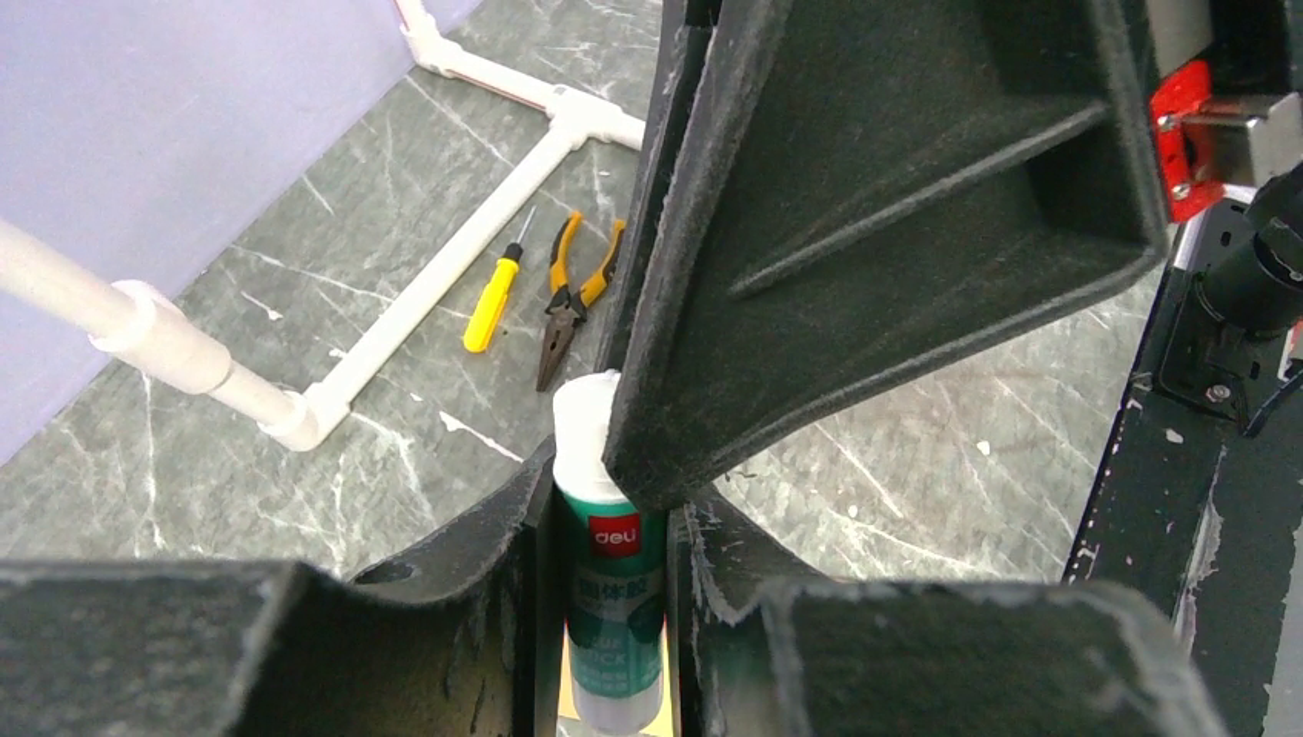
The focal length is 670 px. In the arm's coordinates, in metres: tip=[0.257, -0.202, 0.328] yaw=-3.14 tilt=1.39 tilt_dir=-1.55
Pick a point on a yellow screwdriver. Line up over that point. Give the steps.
Yellow screwdriver: at (495, 298)
Spot straight below the gripper: (622, 450)
Gap right in the image ≈ -0.142 m
Gap up in the image ≈ 0.248 m
Image right, in the arm's axes = (cos(yaw), sin(yaw)) = (cos(-3.14), sin(-3.14)) = (-1.000, -0.002)
Image up, in the arm's axes = (-sin(yaw), cos(yaw)) = (0.002, -1.000)
Move = gap right * image right + gap up * image up = -0.142 * (-1.000, -0.002) + 0.248 * (0.002, -1.000) = (0.142, -0.248) m
Target = tip + move = (0.257, -0.202) + (0.142, -0.248) = (0.399, -0.450) m
Distance to move = sqrt(0.142^2 + (-0.248)^2) = 0.286 m
Lined up before the move (within 0.02 m)? 0.286 >= 0.02, so no
